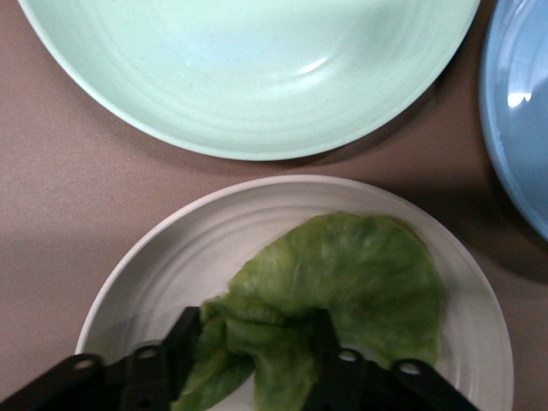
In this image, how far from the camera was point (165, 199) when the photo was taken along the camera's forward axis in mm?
162

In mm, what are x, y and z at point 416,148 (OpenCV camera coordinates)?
(71, -31, 167)

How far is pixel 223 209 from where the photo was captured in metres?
0.145

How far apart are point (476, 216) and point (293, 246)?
102 mm

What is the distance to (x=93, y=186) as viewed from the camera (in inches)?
6.26

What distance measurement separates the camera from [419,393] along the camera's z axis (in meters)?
0.095

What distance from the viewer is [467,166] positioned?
170mm

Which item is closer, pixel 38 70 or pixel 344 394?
pixel 344 394

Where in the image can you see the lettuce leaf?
(351, 275)

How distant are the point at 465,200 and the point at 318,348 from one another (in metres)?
0.110

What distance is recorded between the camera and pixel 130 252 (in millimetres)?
135

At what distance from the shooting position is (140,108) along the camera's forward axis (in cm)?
13.5

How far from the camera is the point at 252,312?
0.469 ft

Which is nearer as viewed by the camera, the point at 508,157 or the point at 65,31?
the point at 65,31

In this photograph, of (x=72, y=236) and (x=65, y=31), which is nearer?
(x=65, y=31)

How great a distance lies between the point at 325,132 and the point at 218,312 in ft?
0.301

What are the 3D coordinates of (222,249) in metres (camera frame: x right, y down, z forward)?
(-0.026, 0.019, 0.158)

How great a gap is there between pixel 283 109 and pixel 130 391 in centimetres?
12.1

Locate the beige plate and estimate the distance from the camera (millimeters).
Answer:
[172,257], 151 millimeters
